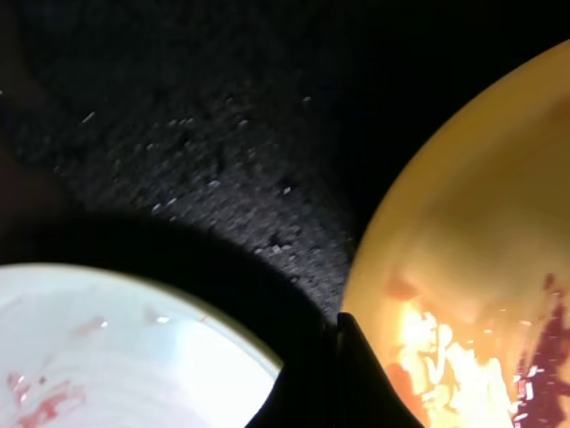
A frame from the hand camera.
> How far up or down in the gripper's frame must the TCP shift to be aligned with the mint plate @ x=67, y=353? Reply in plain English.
The up/down offset of the mint plate @ x=67, y=353 from the tool axis, in the gripper's own frame, is 3.2 centimeters down.
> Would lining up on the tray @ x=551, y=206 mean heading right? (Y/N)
Y
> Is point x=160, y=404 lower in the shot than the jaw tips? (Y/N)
Y.
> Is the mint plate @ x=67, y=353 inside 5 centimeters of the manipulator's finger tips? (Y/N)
N
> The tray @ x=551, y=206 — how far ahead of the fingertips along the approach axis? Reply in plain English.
The forward offset of the tray @ x=551, y=206 from the gripper's fingertips along the gripper's pointing direction is 2.6 centimeters.
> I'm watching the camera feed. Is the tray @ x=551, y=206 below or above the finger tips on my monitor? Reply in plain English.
The tray @ x=551, y=206 appears above the finger tips in the photo.
